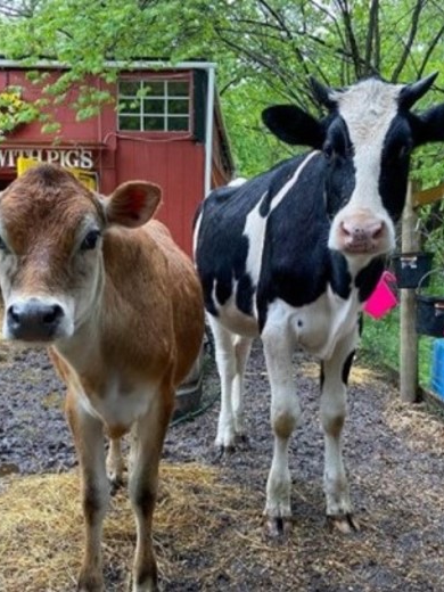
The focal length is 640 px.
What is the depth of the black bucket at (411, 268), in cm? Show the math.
Endpoints: (393, 269), (432, 269)
Real size ≈ 30.6 cm
Apparent size = 432 - 393 = 39 px
Depth = focal length · real size / apparent size = 640 · 30.6 / 39 = 502.2 cm
